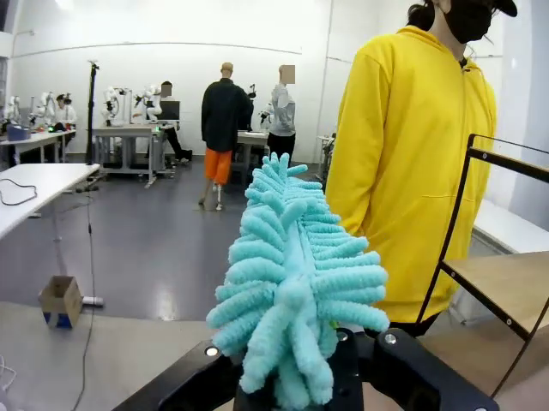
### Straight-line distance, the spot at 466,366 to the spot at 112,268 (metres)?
2.47 meters

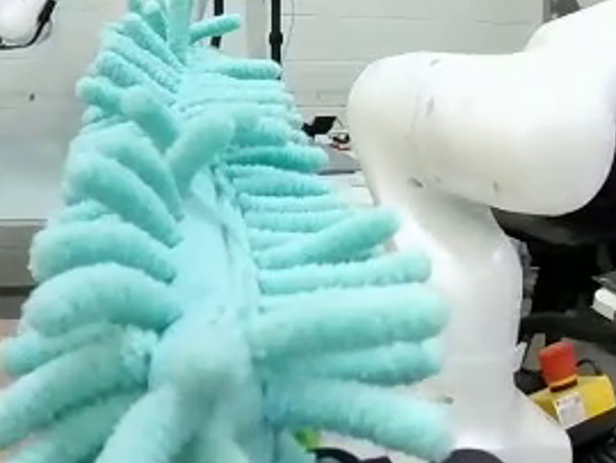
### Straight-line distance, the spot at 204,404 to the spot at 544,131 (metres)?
0.49 meters

